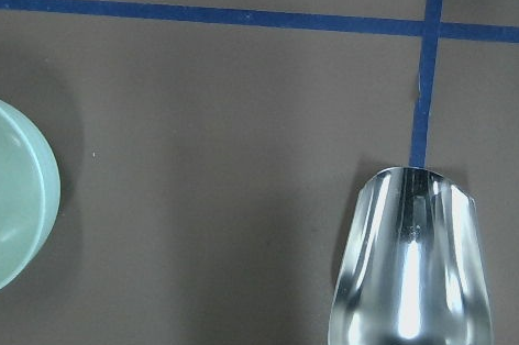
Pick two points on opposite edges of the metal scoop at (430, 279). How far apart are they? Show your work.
Physical size: about 9.0 cm
Edges: (338, 279), (484, 279)
Apparent size = 484 - 338 = 146 px
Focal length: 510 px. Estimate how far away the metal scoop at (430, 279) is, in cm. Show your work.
Distance = focal length * physical size / apparent size = 510 * 9.0 / 146 = 31.4 cm
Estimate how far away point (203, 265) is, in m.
0.352
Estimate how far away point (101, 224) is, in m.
0.358
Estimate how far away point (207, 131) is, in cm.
34.4
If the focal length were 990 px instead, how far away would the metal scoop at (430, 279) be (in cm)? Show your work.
Distance = focal length * physical size / apparent size = 990 * 9.0 / 146 = 61.0 cm
